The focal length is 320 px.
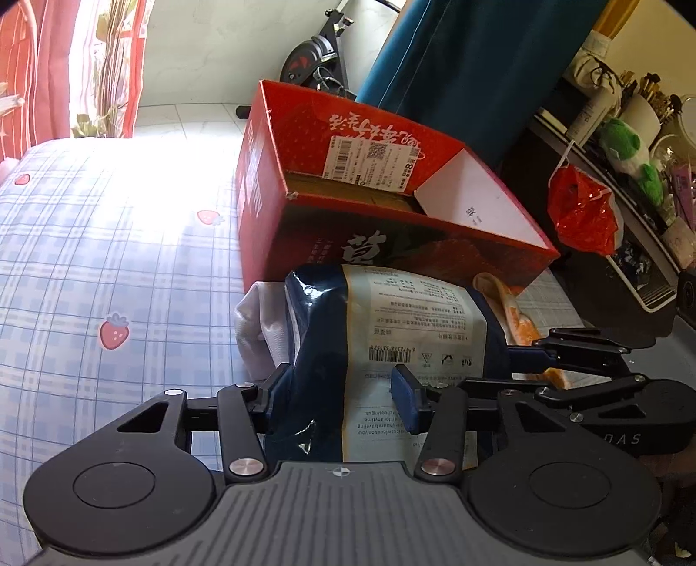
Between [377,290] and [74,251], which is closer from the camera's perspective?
[377,290]

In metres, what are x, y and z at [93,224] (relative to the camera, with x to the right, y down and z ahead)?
(-0.241, -0.067, 0.240)

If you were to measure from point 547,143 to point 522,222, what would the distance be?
349mm

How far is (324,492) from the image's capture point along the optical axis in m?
0.052

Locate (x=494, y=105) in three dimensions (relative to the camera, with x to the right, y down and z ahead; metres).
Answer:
(0.254, -0.316, 0.436)

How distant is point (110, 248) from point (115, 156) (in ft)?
0.568

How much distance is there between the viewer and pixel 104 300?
0.672 feet

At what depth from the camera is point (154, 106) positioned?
55.21 inches

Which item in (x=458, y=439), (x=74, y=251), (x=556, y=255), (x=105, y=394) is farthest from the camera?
(x=556, y=255)

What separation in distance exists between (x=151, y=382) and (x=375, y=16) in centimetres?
179.9

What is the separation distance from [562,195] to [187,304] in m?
0.541

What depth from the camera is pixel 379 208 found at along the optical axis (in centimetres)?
18.4

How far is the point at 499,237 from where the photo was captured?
237 mm

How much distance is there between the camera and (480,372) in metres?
0.171

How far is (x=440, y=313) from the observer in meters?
0.169

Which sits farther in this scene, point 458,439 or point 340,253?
point 340,253

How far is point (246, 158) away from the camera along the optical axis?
29.4cm

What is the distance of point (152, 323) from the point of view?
0.701 feet

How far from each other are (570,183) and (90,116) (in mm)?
898

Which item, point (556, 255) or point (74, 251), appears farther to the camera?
point (556, 255)

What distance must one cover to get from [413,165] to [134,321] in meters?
0.391

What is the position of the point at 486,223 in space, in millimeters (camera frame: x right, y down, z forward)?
(178, -88, 371)

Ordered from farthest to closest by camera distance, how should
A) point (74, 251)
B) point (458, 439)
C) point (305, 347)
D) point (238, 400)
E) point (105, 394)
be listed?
point (74, 251) → point (105, 394) → point (305, 347) → point (238, 400) → point (458, 439)
